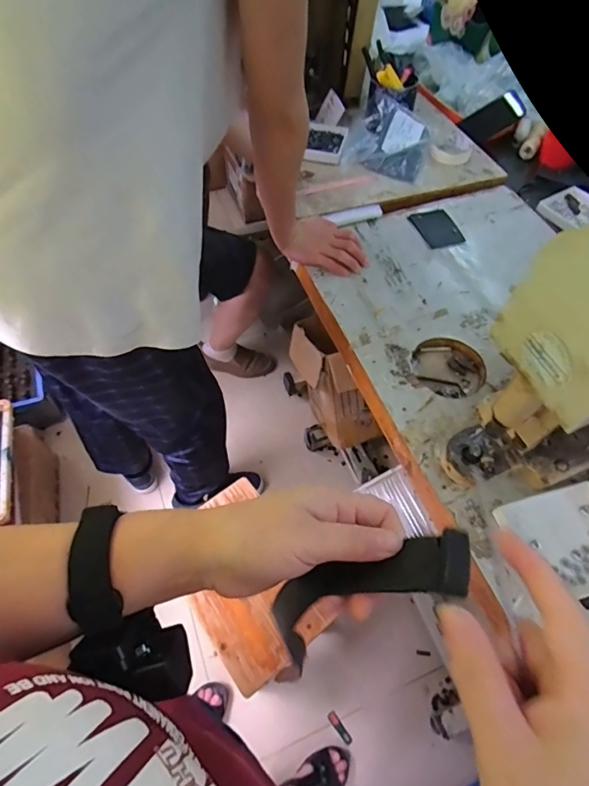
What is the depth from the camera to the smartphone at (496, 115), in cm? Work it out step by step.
Edge pixels: (468, 136), (523, 103)
Real size parallel to the image plane: about 15.9 cm
Apparent size = sqrt((523 - 468)^2 + (136 - 103)^2) = 64 px
Focal length: about 440 px
Depth = focal length * real size / apparent size = 440 * 15.9 / 64 = 109.3 cm
